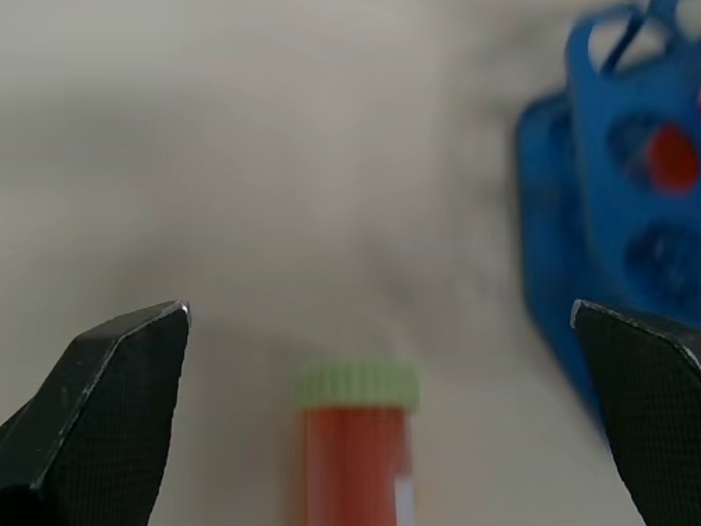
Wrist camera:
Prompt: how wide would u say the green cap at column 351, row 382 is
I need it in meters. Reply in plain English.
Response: A grasp on the green cap at column 351, row 382 requires a jaw opening of about 0.010 m.

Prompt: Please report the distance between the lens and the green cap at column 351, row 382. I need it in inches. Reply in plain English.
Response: The green cap at column 351, row 382 lies at roughly 5.3 in from the camera.

